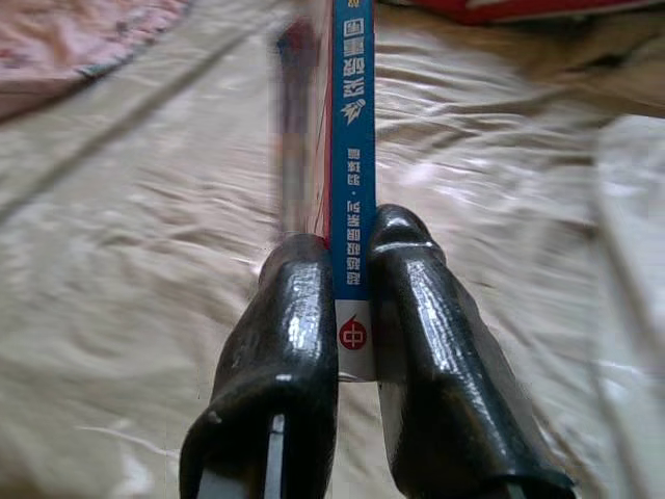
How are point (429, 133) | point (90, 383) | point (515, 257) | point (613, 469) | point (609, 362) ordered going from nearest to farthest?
point (613, 469) < point (609, 362) < point (90, 383) < point (515, 257) < point (429, 133)

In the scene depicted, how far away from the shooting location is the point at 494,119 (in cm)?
60.4

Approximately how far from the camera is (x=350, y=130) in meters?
0.09

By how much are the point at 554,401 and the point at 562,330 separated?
0.08 meters

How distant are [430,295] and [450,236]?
16.38 inches

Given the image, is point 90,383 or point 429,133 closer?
point 90,383

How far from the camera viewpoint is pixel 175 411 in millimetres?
366

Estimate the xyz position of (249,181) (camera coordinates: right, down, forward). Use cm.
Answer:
(-10.3, -8.6, 55.9)

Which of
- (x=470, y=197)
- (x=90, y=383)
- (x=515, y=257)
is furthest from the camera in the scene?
(x=470, y=197)

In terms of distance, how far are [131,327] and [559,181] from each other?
526mm

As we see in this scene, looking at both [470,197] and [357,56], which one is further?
[470,197]

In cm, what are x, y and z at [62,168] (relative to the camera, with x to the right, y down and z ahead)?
(-38.3, -11.2, 60.5)

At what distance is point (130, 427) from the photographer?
0.36 meters

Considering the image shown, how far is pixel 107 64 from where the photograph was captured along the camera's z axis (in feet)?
2.54

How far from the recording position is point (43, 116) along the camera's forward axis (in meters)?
0.71

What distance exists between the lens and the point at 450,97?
645 mm

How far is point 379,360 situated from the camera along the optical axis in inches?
2.98

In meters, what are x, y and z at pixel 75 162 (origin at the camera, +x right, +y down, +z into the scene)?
(-0.369, -0.122, 0.613)

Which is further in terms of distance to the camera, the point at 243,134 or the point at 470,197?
the point at 243,134

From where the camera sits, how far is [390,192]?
0.52 meters

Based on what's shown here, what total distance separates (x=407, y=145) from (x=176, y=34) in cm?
58.1

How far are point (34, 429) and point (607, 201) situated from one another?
588 mm

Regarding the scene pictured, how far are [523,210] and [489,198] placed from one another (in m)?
0.04
